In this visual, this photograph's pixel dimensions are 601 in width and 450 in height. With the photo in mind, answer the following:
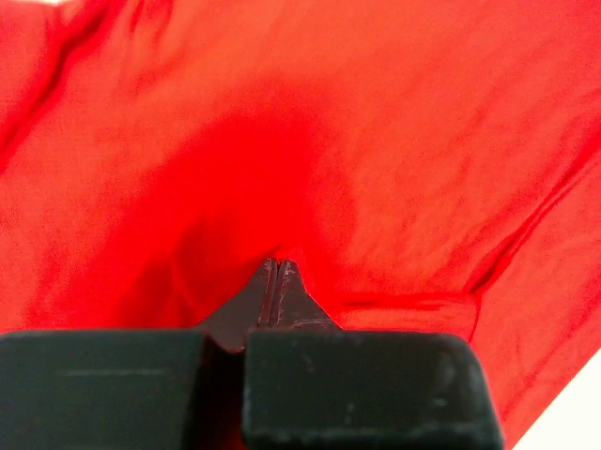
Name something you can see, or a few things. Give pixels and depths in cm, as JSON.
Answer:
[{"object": "red t-shirt", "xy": [376, 142], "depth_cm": 17.9}]

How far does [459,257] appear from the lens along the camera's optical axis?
20.6cm

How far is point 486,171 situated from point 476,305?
78mm

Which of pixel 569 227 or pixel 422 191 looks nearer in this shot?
pixel 422 191

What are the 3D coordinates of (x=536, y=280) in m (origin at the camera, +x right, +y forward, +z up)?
(0.152, 0.227, -0.033)

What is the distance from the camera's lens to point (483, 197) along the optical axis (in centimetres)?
20.3

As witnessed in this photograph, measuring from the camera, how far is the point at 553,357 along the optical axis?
0.247 meters

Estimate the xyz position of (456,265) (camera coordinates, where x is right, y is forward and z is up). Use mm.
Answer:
(92, 207, -21)

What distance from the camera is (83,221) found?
0.150 meters

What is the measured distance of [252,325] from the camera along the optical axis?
8.3cm

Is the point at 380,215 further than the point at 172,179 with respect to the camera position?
Yes

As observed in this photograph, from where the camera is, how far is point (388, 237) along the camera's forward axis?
0.629ft

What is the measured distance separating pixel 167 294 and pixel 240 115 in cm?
8.6

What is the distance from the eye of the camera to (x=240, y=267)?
0.173 m

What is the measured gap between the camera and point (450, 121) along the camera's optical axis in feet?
0.616

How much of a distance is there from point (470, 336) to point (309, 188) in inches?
5.36

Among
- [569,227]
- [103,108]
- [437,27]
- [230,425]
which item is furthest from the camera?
[569,227]

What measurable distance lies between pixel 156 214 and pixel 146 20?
0.077 m
